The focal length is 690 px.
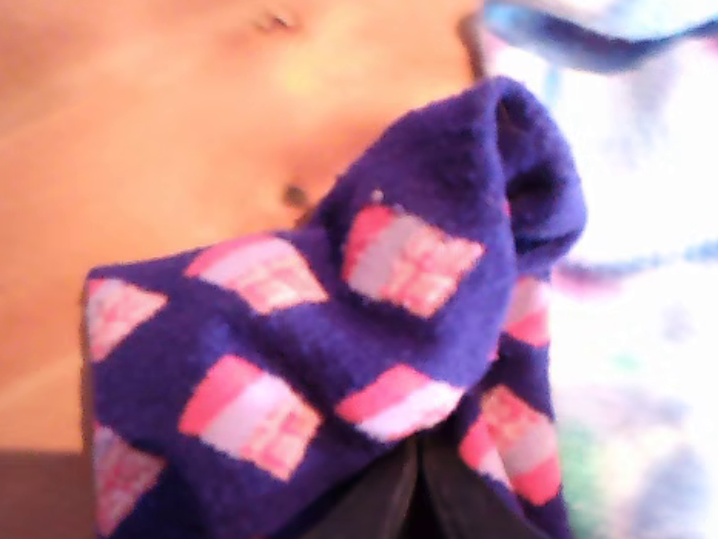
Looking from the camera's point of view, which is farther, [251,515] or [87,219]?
[87,219]

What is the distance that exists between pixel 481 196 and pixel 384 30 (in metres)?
0.07

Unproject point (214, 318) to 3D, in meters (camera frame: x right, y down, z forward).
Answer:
(-0.023, 0.008, 0.113)

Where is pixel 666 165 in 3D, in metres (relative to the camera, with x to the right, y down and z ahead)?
(0.068, -0.023, 0.152)

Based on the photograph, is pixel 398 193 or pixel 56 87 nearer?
pixel 398 193

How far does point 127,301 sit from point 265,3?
7.8 cm

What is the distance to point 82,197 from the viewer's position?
14.7 cm

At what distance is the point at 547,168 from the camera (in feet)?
0.37

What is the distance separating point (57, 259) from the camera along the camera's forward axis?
0.14m

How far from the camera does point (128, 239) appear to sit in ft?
0.48

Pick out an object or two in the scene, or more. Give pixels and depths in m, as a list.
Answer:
- navy-purple sock (355, 374): 0.107 m

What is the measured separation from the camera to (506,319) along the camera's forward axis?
0.399 ft

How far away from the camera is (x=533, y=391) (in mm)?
120

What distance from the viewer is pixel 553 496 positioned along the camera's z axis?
11.8 centimetres

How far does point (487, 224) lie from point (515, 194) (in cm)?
1.4

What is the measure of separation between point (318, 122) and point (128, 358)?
2.63 inches

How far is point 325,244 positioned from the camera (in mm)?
122
